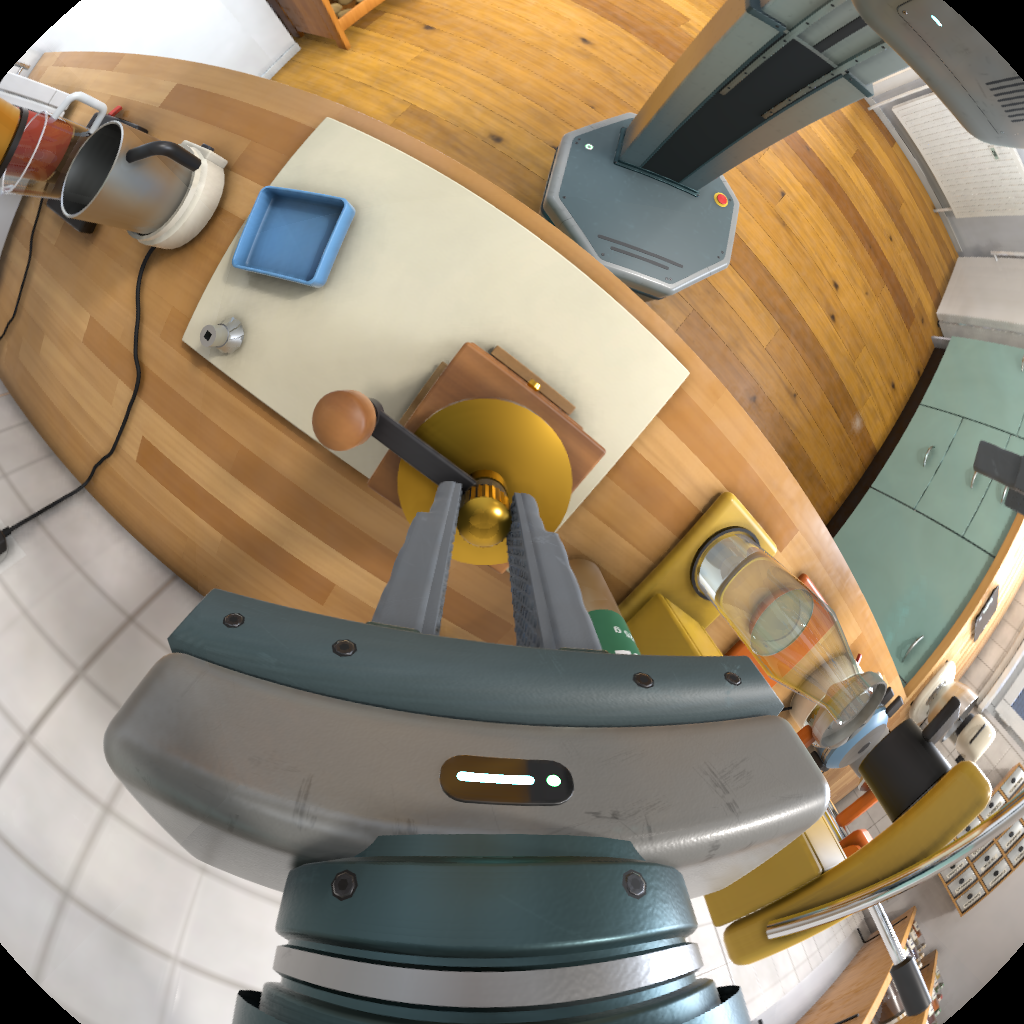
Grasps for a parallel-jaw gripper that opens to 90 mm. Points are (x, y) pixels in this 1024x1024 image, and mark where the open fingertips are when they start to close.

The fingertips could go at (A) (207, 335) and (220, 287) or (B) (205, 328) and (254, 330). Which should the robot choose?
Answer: B

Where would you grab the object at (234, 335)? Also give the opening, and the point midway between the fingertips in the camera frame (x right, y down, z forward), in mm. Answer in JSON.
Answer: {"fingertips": [[221, 359], [230, 310]], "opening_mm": 51, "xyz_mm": [-282, -174, 301]}

